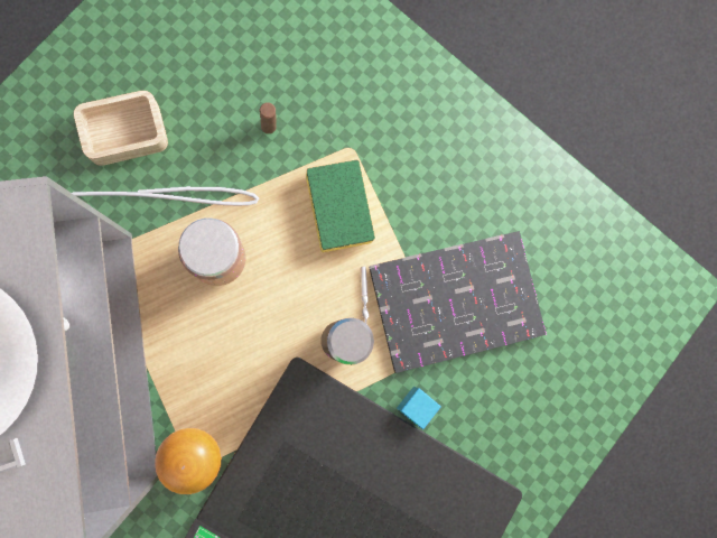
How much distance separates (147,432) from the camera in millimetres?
829

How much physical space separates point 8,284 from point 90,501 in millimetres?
261

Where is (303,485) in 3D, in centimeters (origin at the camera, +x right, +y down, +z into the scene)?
(-7.0, 27.5, 83.8)

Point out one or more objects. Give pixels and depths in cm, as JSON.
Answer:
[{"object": "tray", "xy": [120, 128], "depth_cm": 86.6}, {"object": "book", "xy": [456, 300], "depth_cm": 88.3}, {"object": "cylinder", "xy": [268, 118], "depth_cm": 82.5}]

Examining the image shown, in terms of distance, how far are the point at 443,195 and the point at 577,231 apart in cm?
19.8

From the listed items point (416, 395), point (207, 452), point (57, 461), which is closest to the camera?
point (57, 461)

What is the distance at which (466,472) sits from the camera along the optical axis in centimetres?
86.3

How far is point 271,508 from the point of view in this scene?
0.830 meters

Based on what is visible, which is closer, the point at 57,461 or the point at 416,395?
the point at 57,461

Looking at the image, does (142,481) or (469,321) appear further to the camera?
(469,321)

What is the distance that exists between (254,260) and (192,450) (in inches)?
9.85

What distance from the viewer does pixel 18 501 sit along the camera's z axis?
0.522 metres

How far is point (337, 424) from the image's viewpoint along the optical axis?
0.850m

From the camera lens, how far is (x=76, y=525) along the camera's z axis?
52.5 centimetres

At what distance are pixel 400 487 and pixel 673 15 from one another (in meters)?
1.627

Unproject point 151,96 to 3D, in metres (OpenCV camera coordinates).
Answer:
(-0.264, -0.219, 0.842)

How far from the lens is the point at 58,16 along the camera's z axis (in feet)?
5.412

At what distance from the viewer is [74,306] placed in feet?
2.255
